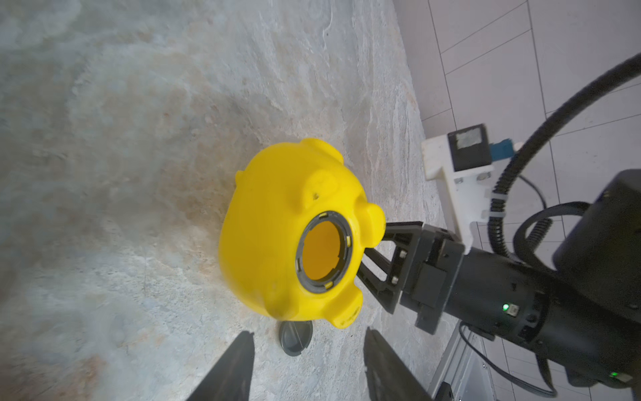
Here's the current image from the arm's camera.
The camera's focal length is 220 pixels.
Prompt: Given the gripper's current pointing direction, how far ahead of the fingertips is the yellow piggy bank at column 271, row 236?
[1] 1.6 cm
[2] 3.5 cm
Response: 2

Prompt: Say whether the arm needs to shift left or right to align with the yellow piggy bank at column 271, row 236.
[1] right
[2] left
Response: 2

